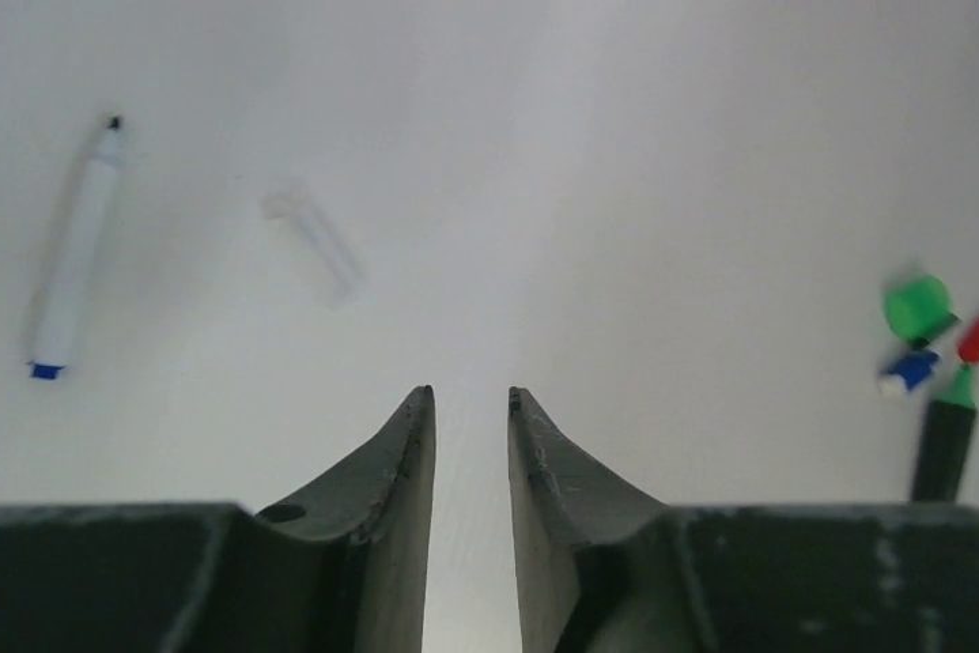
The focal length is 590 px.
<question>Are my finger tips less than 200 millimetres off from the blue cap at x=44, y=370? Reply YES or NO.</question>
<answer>YES</answer>
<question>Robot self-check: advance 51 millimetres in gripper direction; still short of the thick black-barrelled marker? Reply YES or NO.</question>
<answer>YES</answer>
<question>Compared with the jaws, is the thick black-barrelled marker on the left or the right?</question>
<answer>right</answer>
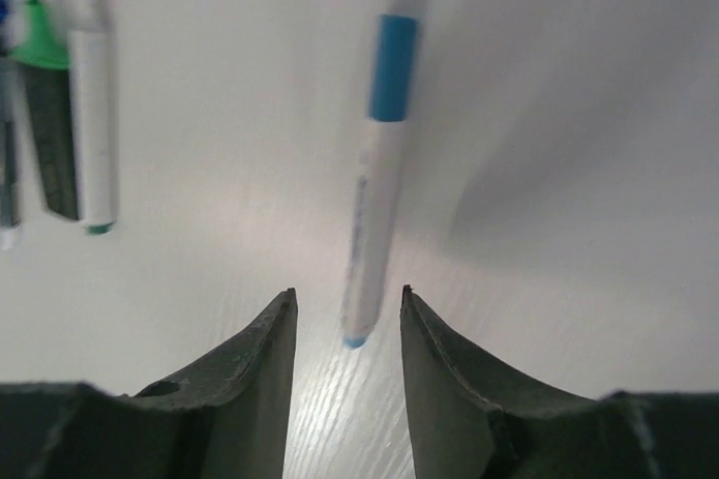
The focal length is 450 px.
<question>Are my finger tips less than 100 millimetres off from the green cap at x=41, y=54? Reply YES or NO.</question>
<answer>NO</answer>
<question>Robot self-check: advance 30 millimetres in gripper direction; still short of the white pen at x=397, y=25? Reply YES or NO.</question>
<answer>YES</answer>
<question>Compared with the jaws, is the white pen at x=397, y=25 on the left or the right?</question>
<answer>right</answer>
